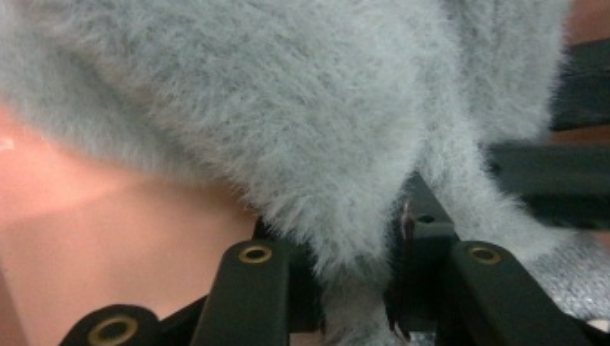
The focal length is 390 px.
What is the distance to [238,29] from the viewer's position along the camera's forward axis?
78 millimetres

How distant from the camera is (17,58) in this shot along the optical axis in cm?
9.2

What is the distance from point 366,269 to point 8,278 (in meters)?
0.107

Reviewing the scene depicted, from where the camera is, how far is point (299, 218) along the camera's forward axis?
8.2cm

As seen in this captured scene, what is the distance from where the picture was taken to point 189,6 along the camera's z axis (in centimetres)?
7.7

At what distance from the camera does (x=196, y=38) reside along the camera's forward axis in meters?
0.078

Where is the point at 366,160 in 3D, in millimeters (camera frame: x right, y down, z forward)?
(13, -3, 86)

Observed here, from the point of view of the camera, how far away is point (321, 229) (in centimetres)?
8.1

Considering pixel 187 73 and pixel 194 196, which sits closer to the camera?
pixel 187 73

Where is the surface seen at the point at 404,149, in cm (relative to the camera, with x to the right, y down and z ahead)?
(2.3, -0.5, 8.9)

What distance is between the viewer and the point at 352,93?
0.084m

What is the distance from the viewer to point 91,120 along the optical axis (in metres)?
0.096

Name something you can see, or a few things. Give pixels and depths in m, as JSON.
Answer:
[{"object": "grey fuzzy glove", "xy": [288, 100], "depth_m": 0.081}]

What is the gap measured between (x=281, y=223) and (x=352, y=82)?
0.033 meters

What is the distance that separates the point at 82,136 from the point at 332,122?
6.3 cm

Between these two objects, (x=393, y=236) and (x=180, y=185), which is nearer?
(x=393, y=236)

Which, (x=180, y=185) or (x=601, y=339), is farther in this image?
(x=180, y=185)

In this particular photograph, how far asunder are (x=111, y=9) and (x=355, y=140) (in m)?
0.054
